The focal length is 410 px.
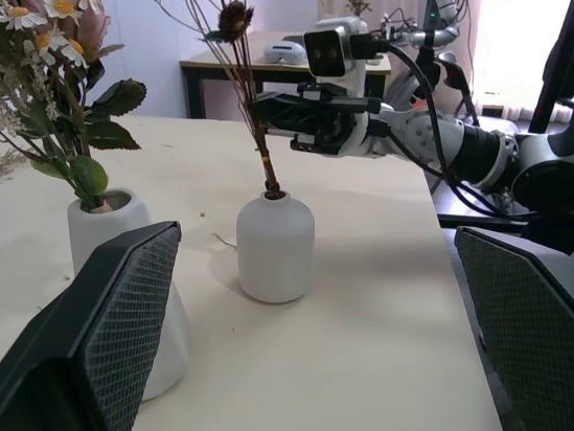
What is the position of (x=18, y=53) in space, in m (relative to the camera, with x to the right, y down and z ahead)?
(-0.129, -0.078, 0.196)

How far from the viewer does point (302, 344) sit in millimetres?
343

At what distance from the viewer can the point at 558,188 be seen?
0.39 meters

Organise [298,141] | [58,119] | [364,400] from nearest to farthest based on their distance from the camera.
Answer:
[58,119]
[364,400]
[298,141]

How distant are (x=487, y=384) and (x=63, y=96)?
13.50 inches

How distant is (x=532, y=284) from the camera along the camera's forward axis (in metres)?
0.07

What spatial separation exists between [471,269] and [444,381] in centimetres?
25.1

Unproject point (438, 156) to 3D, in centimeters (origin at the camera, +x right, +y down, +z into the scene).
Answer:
(14.6, -5.7, 39.5)

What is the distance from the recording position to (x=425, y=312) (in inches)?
14.73

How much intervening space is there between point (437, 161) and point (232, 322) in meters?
0.25

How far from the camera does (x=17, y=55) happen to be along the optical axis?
0.642 ft

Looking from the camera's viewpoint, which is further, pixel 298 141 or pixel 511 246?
pixel 298 141

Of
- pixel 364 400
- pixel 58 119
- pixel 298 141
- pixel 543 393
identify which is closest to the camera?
pixel 543 393

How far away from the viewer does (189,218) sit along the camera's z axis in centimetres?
52.9

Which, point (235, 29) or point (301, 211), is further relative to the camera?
point (301, 211)

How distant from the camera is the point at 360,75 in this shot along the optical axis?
0.37 m

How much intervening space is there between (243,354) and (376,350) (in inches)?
4.28

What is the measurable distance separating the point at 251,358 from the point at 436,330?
16.1 centimetres

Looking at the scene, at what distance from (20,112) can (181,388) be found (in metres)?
0.21

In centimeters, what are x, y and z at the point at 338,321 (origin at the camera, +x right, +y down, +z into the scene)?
(4.5, 9.4, 36.7)

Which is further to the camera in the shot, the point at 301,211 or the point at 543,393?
the point at 301,211

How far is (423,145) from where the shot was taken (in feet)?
1.32

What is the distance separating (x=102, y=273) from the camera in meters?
0.07
